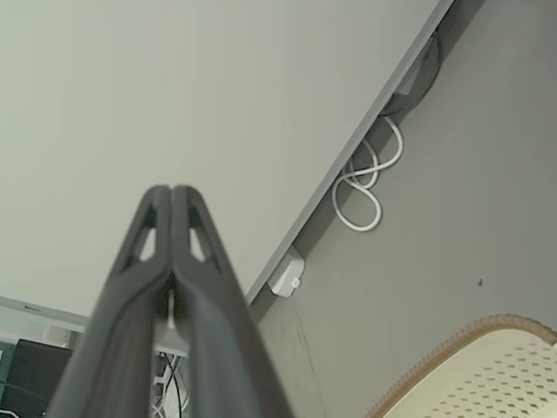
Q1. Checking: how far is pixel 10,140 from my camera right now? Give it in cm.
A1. 68.8 cm

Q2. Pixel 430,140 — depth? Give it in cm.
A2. 79.1 cm

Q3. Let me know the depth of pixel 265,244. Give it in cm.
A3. 94.2 cm

